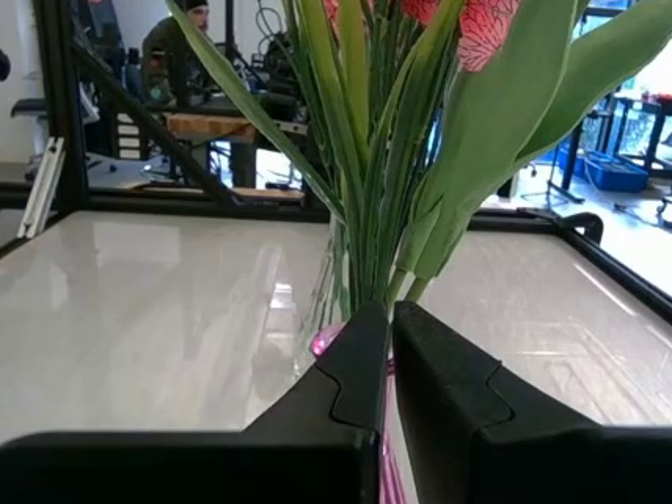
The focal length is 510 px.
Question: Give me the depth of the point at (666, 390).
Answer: 42 cm

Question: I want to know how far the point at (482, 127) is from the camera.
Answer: 13 cm

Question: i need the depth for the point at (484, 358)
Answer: 8 cm

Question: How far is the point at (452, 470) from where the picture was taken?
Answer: 7 cm

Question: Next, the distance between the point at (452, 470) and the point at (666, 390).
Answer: 45 cm

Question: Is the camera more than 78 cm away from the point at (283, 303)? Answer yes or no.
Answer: no

